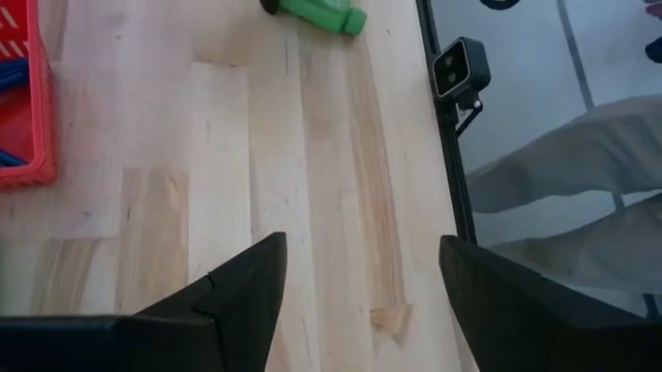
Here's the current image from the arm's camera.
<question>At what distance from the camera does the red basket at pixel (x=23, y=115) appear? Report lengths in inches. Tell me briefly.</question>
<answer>Close to 8.6 inches.</answer>
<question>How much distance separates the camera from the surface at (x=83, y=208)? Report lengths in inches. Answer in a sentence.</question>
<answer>The surface at (x=83, y=208) sits about 8.6 inches away.</answer>
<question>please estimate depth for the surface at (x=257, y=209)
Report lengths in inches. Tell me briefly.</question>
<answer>10.1 inches or so.</answer>
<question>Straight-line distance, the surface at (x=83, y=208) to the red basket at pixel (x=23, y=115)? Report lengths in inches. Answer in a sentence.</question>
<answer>I'd say 2.9 inches.</answer>
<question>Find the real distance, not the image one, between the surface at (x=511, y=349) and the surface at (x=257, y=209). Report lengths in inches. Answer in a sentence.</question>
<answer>They're about 8.3 inches apart.</answer>
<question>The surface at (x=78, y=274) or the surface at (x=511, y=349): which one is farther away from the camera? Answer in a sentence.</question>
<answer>The surface at (x=78, y=274) is more distant.</answer>
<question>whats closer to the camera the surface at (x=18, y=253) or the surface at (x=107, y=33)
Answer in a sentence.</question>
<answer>The closer one is the surface at (x=18, y=253).</answer>
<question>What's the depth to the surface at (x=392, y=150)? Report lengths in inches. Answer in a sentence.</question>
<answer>I'd say 12.4 inches.</answer>
